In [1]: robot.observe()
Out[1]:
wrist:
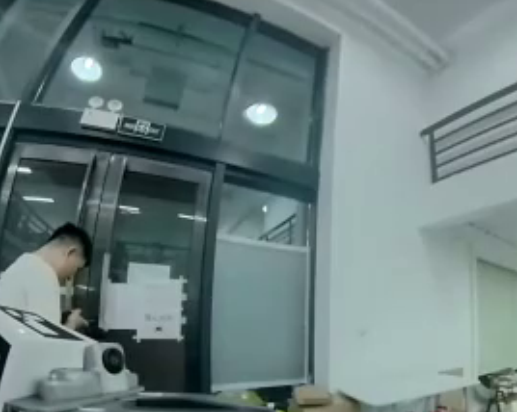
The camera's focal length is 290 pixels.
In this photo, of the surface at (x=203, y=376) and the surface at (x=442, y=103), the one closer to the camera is the surface at (x=203, y=376).
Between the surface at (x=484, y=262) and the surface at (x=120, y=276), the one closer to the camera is the surface at (x=120, y=276).
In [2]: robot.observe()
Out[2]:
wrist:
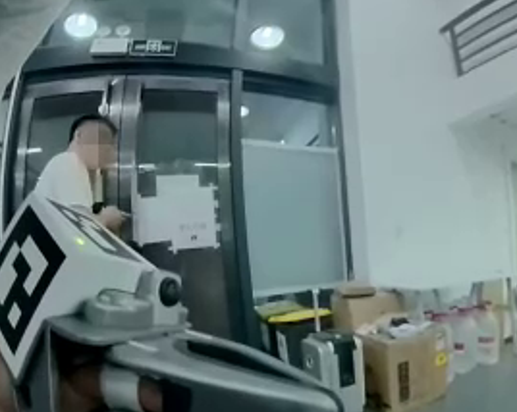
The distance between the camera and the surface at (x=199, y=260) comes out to 225 centimetres.
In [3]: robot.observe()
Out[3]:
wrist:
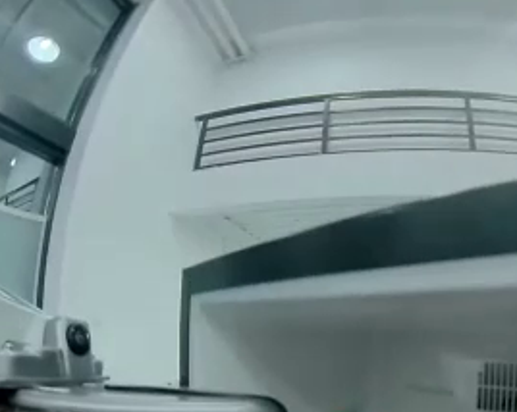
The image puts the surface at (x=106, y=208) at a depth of 276 centimetres.
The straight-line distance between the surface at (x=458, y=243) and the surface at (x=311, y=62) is 431 centimetres.
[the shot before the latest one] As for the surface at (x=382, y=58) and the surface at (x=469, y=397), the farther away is the surface at (x=382, y=58).
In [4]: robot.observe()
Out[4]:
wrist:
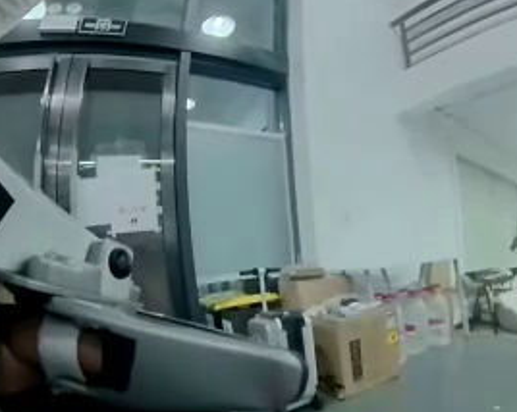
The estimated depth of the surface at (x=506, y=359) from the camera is 132 centimetres.
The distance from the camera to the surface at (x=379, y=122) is 295 centimetres.
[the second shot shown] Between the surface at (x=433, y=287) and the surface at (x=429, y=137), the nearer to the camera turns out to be the surface at (x=433, y=287).
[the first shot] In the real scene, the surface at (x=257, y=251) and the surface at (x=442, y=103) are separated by 304 centimetres, point to point.
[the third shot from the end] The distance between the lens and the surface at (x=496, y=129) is 303 centimetres.
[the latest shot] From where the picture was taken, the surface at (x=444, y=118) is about 354 centimetres away.
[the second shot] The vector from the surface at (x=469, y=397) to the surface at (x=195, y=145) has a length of 269 centimetres.
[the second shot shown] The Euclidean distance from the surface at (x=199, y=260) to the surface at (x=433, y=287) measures 170 centimetres.
